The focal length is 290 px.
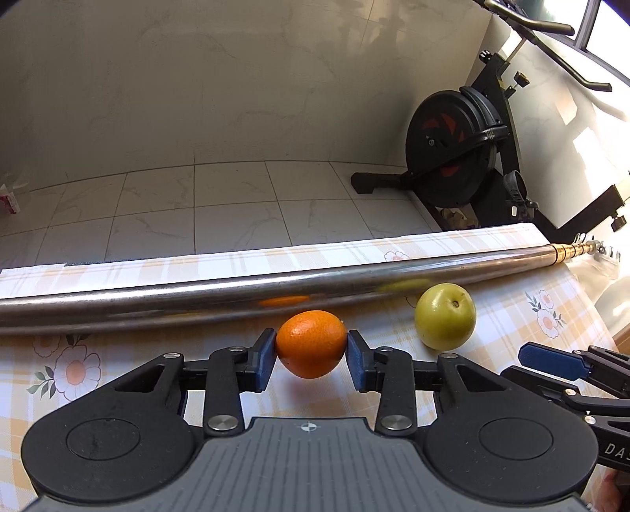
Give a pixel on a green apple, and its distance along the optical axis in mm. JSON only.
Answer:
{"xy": [445, 317], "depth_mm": 187}

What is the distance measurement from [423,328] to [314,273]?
87mm

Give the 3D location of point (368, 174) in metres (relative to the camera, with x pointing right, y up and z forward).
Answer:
(0.243, 0.386, 1.184)

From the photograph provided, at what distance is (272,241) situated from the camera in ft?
3.05

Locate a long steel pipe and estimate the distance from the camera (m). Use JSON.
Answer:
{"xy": [276, 288], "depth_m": 0.181}

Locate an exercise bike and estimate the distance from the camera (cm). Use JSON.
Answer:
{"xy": [457, 154], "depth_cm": 90.1}

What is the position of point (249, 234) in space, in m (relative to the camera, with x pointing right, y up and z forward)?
(-0.195, 0.103, 0.932)

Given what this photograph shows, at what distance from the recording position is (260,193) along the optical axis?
1.06m

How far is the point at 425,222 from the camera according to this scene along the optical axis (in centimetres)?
115.7

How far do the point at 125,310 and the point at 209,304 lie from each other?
0.179 ft

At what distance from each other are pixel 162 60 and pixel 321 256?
988 mm

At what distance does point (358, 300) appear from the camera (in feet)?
0.68

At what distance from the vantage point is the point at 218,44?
75.5cm

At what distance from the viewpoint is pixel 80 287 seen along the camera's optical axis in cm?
17.2

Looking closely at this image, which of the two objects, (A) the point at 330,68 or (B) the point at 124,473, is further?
(A) the point at 330,68

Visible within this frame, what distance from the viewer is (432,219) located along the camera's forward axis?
1.18m

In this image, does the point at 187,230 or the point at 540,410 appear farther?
the point at 187,230

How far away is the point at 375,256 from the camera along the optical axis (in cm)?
25.4

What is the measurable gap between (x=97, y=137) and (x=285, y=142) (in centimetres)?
78.4

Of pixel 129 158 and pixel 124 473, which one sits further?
pixel 129 158
